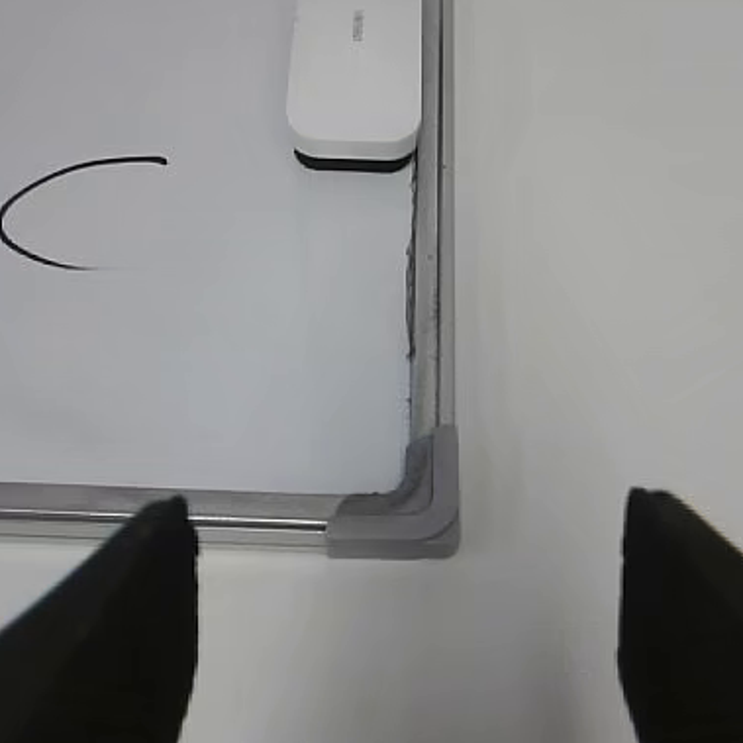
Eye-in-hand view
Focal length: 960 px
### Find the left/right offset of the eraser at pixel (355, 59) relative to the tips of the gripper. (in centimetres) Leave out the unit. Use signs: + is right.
-1.7

